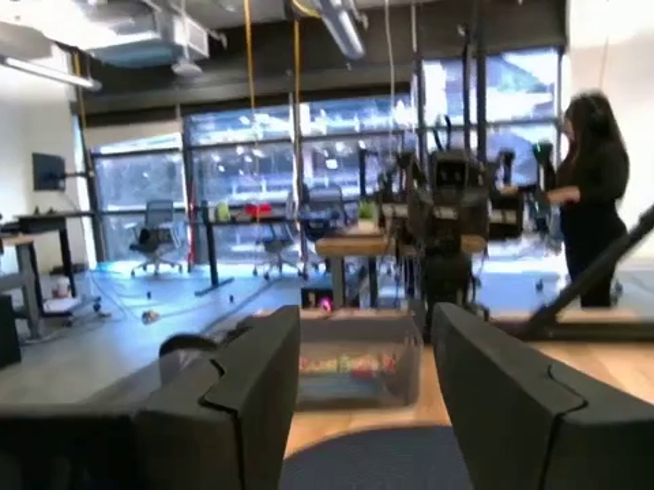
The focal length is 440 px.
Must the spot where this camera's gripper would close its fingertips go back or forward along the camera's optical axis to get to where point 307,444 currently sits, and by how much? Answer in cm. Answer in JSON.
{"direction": "forward", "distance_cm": 36.5}

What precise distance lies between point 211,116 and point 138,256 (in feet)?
6.230

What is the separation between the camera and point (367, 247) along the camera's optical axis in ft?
6.675

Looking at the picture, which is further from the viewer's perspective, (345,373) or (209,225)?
(209,225)

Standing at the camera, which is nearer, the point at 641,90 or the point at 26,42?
the point at 641,90

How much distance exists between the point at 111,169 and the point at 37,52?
1.383 meters

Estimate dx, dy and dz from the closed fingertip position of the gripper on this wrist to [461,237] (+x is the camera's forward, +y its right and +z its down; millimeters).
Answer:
(475, 167, -30)

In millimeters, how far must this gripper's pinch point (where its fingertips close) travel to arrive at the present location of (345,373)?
463

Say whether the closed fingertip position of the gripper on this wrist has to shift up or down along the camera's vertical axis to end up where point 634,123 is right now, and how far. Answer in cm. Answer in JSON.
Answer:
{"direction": "up", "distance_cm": 100.4}

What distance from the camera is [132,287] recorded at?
4853 millimetres

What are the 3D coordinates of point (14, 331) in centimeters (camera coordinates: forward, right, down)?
(302.1, -216.1, 59.8)

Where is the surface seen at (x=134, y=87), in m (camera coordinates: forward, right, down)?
(5.074, -2.218, -1.810)

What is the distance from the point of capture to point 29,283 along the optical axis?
3.455 meters

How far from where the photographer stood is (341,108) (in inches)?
185.44

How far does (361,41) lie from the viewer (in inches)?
180.27

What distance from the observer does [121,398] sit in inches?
17.97

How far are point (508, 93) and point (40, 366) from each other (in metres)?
4.595

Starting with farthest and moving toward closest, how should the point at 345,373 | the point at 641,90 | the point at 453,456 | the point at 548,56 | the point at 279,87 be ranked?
1. the point at 279,87
2. the point at 548,56
3. the point at 641,90
4. the point at 345,373
5. the point at 453,456

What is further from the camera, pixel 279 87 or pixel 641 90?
pixel 279 87

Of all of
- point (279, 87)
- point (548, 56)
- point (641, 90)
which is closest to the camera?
point (641, 90)

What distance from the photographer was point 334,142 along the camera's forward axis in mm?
4757

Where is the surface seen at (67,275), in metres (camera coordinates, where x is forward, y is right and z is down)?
(4.182, -2.473, 0.292)

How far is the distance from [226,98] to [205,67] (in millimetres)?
428

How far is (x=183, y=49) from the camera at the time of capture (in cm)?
452.6

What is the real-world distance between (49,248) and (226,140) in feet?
6.906

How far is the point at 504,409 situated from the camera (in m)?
0.071

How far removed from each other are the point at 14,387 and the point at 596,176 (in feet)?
11.332
